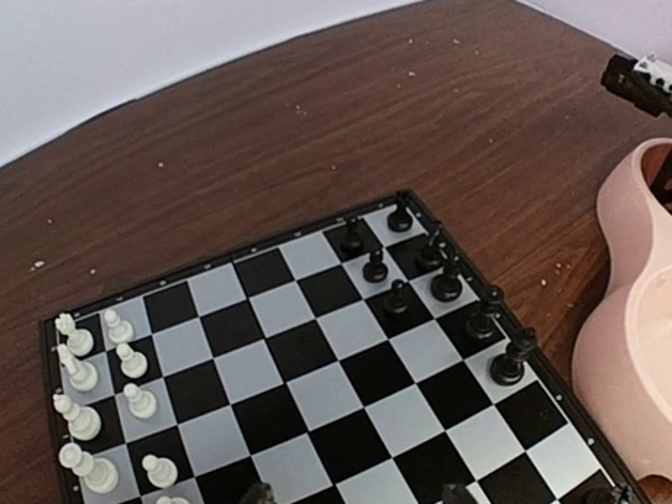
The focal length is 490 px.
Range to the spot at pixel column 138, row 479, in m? about 0.225 metres
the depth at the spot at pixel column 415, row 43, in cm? about 56.4 centimetres
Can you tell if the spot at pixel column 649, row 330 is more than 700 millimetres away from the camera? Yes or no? no
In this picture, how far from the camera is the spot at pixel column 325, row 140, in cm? about 43.0 centimetres
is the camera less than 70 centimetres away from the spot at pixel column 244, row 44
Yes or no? yes
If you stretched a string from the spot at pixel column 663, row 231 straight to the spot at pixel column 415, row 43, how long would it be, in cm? about 39.3 centimetres
